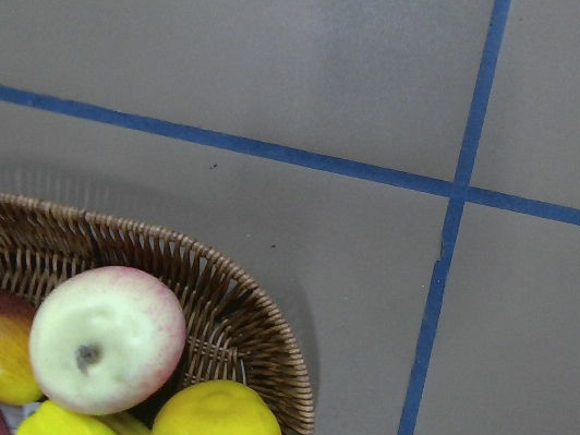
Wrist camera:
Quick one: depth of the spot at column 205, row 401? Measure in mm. 272 mm
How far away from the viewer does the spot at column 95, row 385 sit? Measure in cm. 25.7 cm
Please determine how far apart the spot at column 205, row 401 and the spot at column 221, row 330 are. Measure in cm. 6.0 cm
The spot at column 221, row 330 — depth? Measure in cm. 32.5 cm
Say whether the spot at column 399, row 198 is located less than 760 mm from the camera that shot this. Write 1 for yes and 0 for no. 1
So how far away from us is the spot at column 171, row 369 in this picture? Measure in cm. 28.0 cm
